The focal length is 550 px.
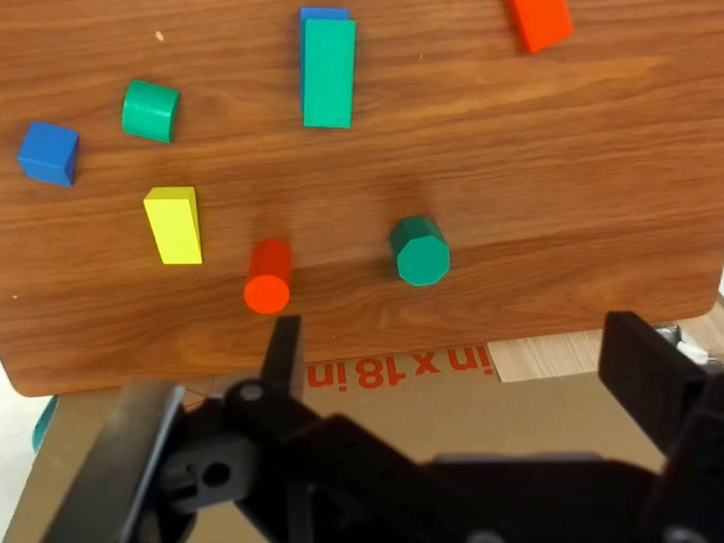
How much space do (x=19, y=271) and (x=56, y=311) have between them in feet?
0.136

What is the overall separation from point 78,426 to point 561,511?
47.5 cm

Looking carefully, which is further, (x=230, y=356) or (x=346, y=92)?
(x=230, y=356)

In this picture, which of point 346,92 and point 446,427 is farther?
point 446,427

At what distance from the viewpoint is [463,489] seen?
0.087 meters

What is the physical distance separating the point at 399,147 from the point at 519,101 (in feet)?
0.297

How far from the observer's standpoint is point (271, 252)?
0.409m

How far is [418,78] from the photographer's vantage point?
0.381m

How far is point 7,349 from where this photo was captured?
45.8 centimetres

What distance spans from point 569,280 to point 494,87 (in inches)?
6.88

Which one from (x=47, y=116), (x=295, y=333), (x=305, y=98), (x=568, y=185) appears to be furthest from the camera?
(x=568, y=185)

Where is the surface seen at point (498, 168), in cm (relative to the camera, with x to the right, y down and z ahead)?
(10.2, -7.7, 41.4)

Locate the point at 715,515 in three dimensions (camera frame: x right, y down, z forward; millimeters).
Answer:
(46, 32, 72)

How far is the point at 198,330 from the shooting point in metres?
0.462

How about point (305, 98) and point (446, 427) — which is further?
point (446, 427)

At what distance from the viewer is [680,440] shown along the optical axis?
9.2 cm

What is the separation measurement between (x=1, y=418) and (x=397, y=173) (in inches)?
58.62

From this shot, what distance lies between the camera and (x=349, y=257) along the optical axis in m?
0.440

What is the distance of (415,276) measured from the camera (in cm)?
40.7

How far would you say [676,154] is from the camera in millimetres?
417

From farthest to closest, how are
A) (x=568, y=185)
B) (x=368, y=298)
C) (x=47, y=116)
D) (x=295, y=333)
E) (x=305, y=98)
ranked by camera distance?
(x=368, y=298) → (x=568, y=185) → (x=47, y=116) → (x=305, y=98) → (x=295, y=333)

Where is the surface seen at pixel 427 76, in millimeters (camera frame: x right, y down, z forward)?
(45, -134, 381)
